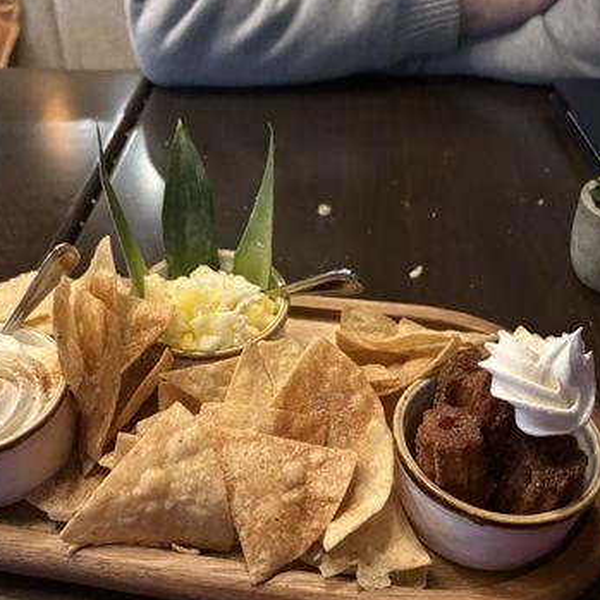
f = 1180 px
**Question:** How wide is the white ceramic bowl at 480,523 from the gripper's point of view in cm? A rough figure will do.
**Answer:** 9

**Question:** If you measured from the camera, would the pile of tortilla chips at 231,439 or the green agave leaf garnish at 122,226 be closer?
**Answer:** pile of tortilla chips

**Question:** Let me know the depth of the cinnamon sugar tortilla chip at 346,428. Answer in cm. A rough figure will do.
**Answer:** 59

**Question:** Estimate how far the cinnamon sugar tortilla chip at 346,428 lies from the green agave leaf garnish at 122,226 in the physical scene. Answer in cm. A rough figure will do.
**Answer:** 18

